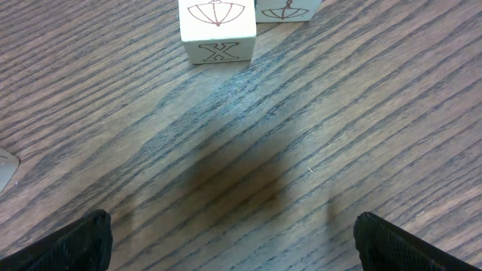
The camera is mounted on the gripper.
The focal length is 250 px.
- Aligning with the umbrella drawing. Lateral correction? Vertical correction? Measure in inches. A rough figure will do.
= 0 to the left, then 3 up
